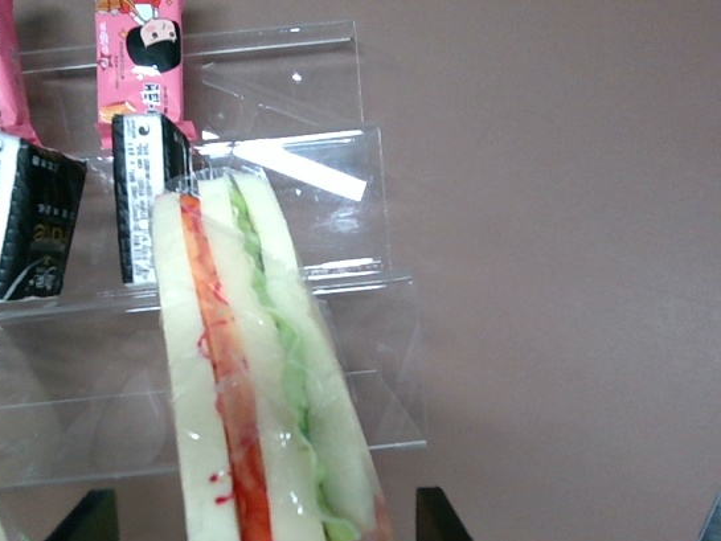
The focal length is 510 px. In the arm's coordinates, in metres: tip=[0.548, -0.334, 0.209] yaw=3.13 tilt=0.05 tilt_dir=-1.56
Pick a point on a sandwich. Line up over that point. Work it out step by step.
Sandwich: at (287, 521)
Going straight down, the gripper lands at: (271, 493)
Error right in the picture ≈ 0.007 m
Error up in the picture ≈ 0.008 m (measured parallel to the ground, though from here the point appears below the landing spot)
Picture right, in the arm's axes = (cos(yaw), sin(yaw)) = (cos(3.13), sin(3.13)) = (-1.000, 0.012)
Picture up, in the arm's axes = (-sin(yaw), cos(yaw)) = (-0.012, -1.000)
Move = error right × picture right + error up × picture up = 0.007 × (-1.000, 0.012) + 0.008 × (-0.012, -1.000) = (-0.007, -0.008) m
Target = tip + move = (0.548, -0.334) + (-0.007, -0.008) = (0.541, -0.342) m
Distance to move = √((-0.007)² + (-0.008)²) = 0.011 m
Already lined up (within 0.02 m)? 0.011 < 0.02, so yes
